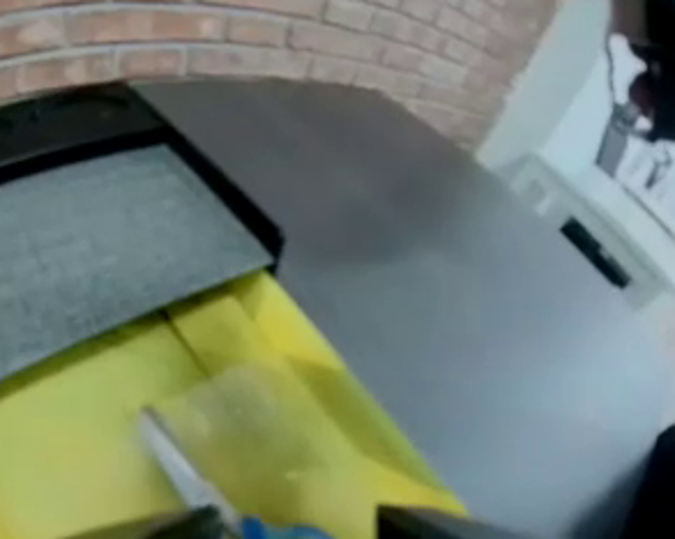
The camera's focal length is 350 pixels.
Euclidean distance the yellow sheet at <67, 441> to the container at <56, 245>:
99 millimeters
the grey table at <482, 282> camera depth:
353 millimeters
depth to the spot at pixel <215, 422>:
159 millimeters
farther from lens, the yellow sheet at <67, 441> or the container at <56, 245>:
the container
